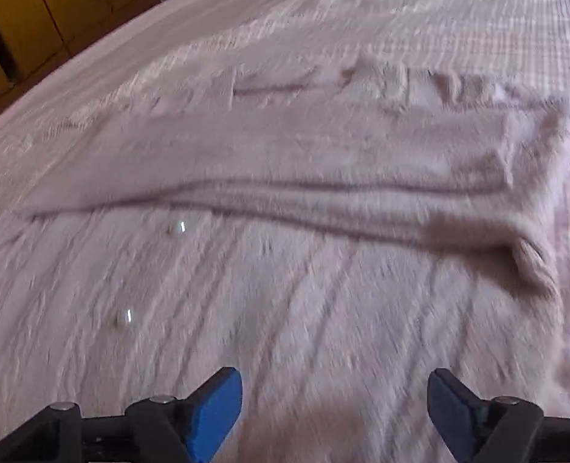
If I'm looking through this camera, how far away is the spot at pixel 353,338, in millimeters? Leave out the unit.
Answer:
209
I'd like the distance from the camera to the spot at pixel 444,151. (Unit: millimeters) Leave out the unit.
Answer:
277
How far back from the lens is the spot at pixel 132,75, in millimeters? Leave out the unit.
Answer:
662
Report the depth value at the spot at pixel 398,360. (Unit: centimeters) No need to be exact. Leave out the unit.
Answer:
19
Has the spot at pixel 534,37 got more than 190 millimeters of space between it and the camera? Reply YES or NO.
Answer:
YES
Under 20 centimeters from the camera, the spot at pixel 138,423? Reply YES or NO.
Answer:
YES
